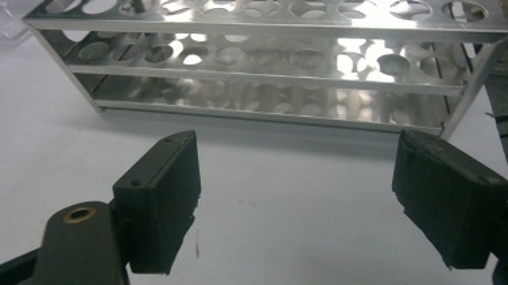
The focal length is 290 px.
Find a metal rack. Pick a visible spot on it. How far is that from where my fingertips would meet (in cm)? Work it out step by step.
Where the fingertips would meet: at (299, 168), depth ≈ 11.2 cm
Metal rack: at (287, 34), depth ≈ 14.0 cm
Ahead = object depth - fingertip depth = 14.0 - 11.2 = 2.8 cm
Right of the fingertips ≈ -0.3 cm
Down from the fingertips ≈ -6.3 cm
Distance = sqrt(ahead^2 + right^2 + down^2) = sqrt(2.8^2 + (-0.3)^2 + (-6.3)^2) = 6.9 cm
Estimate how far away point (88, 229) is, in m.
0.06
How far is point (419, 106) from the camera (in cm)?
19.2
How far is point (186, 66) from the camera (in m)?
0.18
